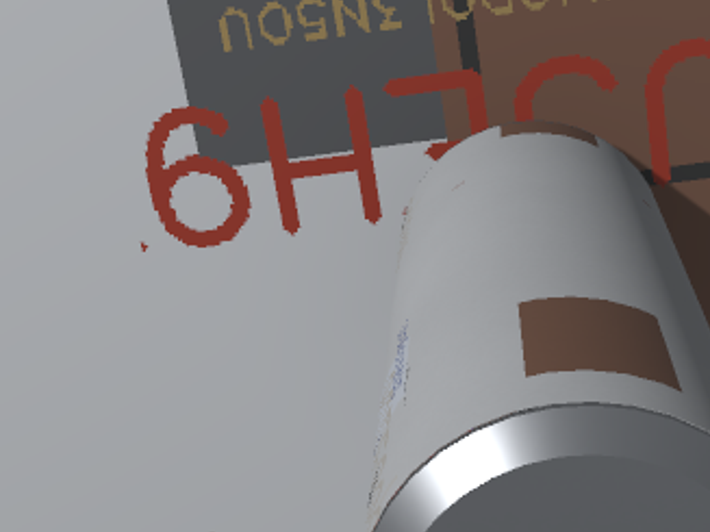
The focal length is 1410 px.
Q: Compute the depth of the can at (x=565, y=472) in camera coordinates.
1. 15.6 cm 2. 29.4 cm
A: 1
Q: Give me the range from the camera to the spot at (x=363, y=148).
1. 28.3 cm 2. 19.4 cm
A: 1
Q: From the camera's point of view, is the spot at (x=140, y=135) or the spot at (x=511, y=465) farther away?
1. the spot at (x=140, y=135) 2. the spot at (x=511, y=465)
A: 1
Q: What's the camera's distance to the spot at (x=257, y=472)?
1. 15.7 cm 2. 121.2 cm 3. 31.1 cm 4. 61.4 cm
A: 3
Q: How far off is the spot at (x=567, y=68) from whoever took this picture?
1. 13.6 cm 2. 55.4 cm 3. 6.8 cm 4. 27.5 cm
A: 4
